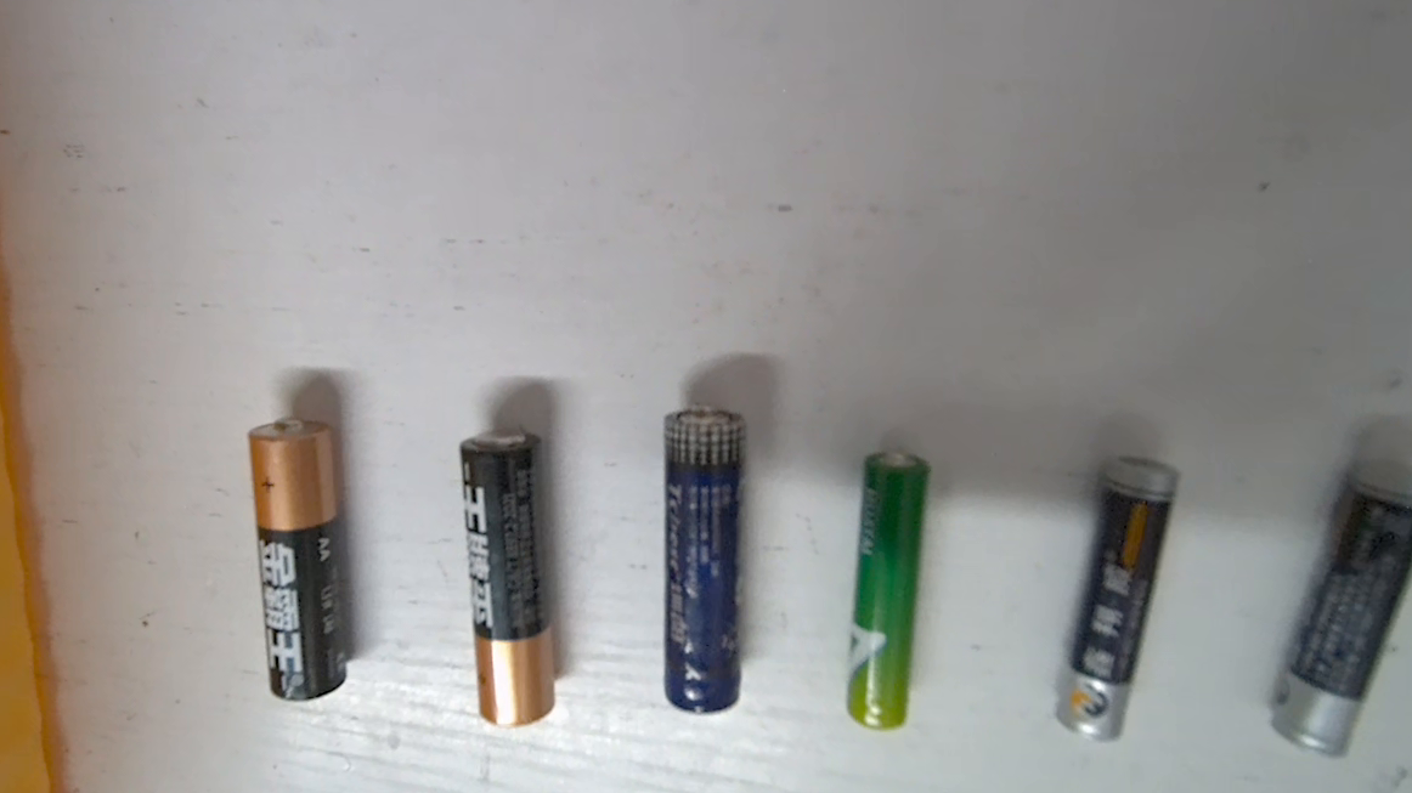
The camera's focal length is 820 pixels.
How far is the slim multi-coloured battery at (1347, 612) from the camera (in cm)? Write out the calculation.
True size ≈ 4.2 cm
Endpoints: (1299, 744), (1403, 465)
Size in the image = sqrt((1403 - 1299)^2 + (744 - 465)^2) = 298 px
Depth = focal length * true size / size in the image = 820 * 4.2 / 298 = 11.6 cm
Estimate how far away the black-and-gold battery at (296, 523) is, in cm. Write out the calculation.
True size ≈ 4.8 cm
Endpoints: (291, 419), (307, 699)
Size in the image = sqrt((307 - 291)^2 + (699 - 419)^2) = 280 px
Depth = focal length * true size / size in the image = 820 * 4.8 / 280 = 14.1 cm
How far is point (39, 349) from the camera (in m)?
0.160
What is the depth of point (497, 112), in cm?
13.5
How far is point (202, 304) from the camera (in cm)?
15.2
